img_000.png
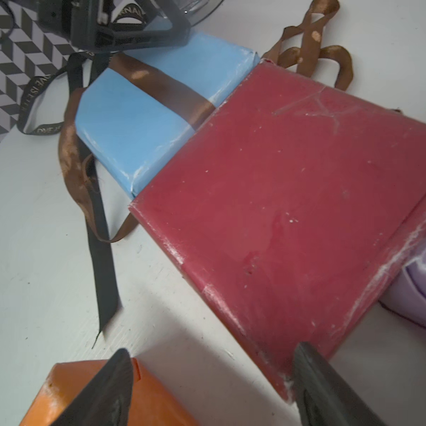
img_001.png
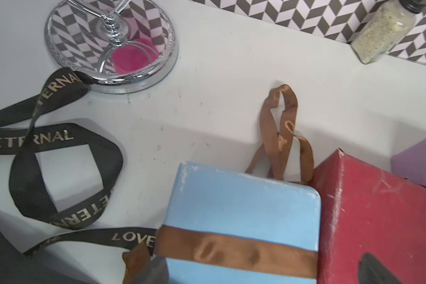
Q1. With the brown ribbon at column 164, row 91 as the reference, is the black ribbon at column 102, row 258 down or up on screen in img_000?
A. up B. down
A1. B

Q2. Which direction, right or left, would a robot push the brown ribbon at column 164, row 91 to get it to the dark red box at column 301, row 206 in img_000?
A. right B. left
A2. A

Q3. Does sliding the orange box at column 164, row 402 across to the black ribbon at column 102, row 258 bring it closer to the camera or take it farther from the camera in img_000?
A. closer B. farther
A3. B

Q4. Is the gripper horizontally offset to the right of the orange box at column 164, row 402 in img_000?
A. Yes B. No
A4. A

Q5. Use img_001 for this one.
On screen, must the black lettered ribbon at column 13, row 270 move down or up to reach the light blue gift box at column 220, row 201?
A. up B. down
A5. A

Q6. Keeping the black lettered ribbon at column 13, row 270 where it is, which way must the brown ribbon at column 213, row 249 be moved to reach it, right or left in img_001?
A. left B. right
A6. A

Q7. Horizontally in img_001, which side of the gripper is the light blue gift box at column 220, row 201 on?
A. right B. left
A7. B

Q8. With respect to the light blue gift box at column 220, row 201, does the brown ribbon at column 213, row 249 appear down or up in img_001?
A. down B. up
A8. A

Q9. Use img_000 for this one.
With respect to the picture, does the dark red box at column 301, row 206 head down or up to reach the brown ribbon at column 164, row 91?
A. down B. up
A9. B

